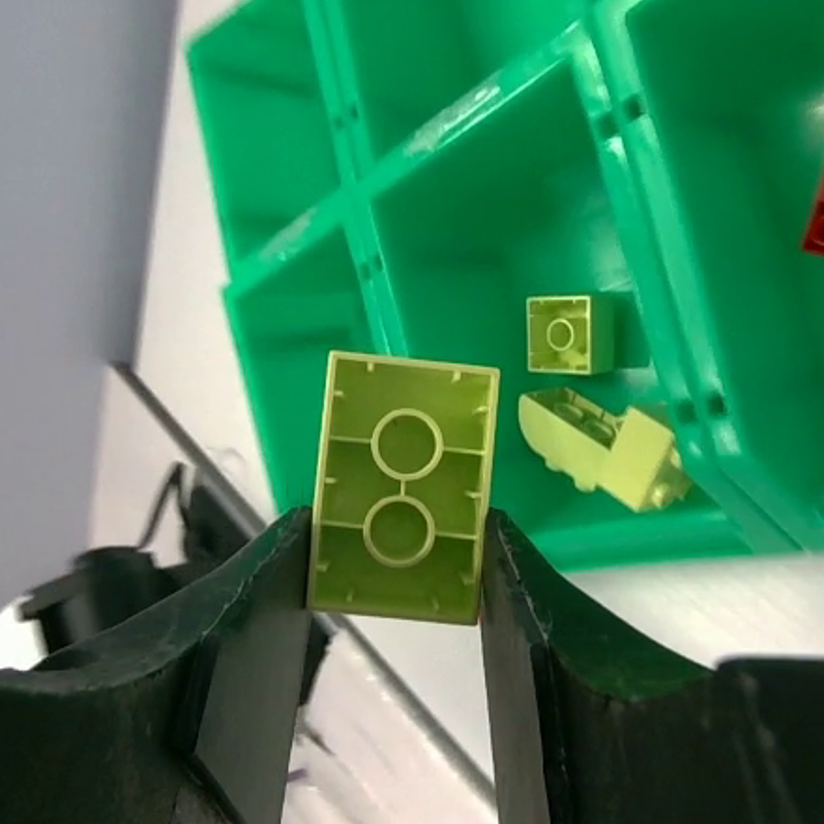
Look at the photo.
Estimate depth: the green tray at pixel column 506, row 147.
approx. 10.6 inches
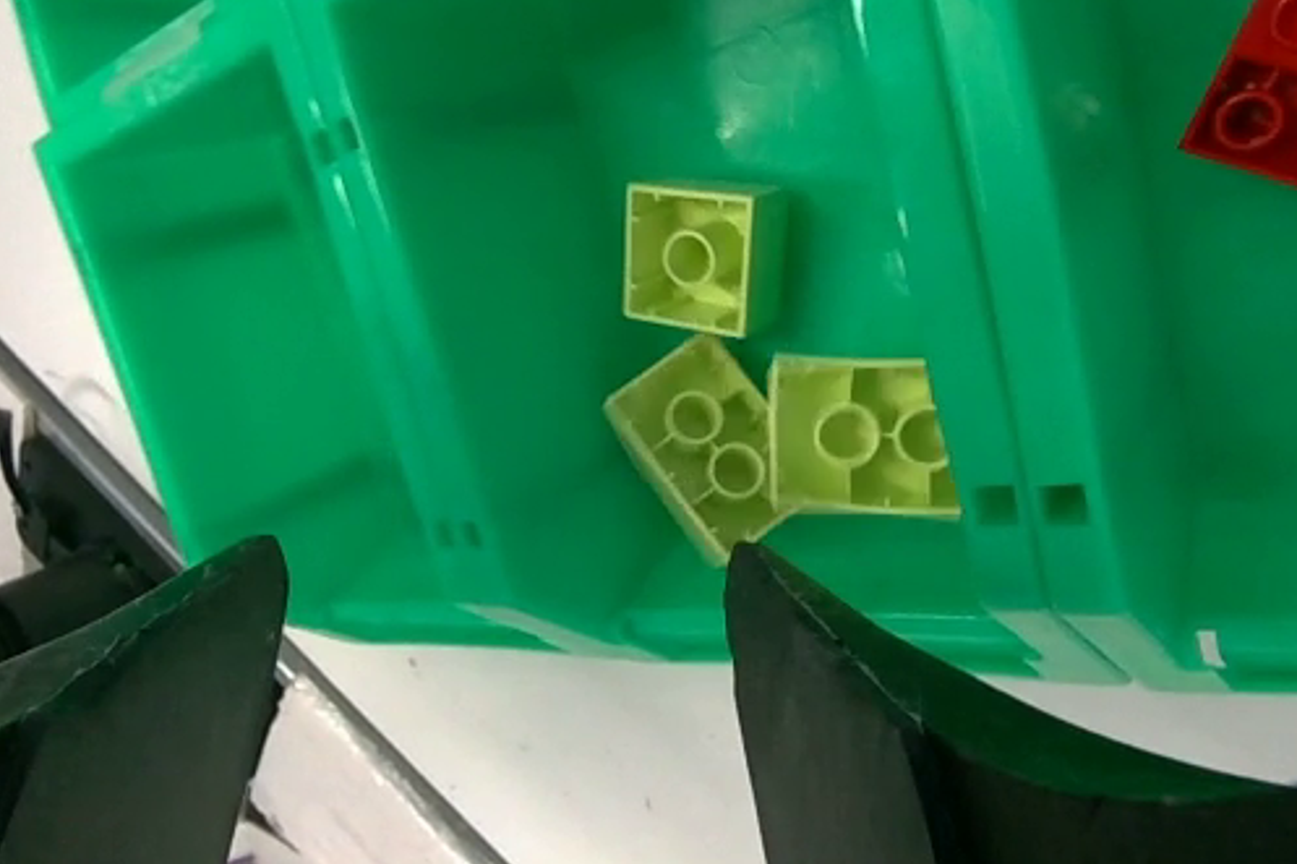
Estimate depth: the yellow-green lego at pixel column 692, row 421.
approx. 9.7 inches
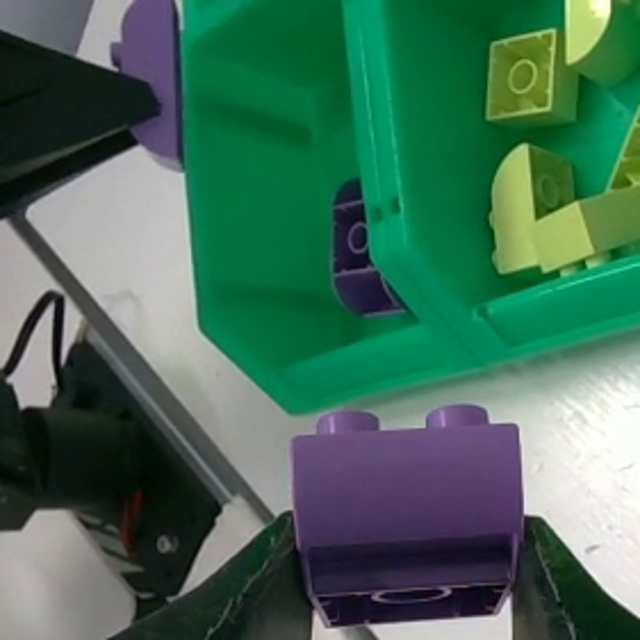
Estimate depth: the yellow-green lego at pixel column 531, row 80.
approx. 14.1 inches
